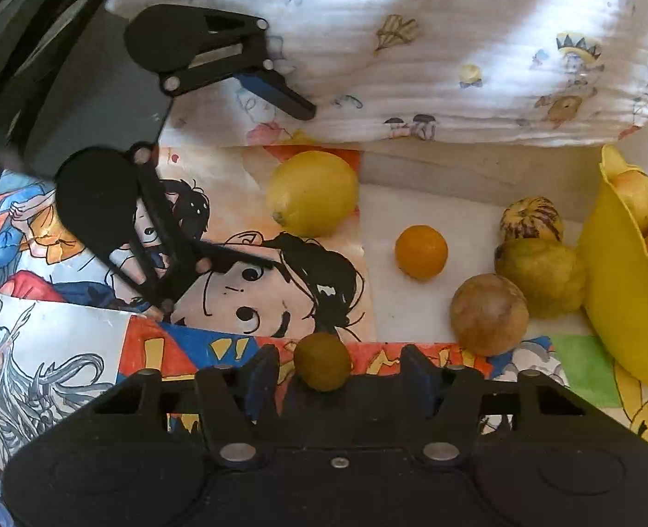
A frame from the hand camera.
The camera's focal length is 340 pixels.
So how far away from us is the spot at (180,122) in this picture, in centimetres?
about 20.2 centimeters
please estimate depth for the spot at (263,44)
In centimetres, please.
about 16.2 centimeters
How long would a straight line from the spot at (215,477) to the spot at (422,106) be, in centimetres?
about 22.1 centimeters
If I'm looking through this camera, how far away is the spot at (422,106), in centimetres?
about 20.2 centimeters
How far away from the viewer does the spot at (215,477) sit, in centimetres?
about 4.7 centimeters
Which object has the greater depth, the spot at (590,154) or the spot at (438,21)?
the spot at (590,154)
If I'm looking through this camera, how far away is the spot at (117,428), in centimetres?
about 5.5 centimeters
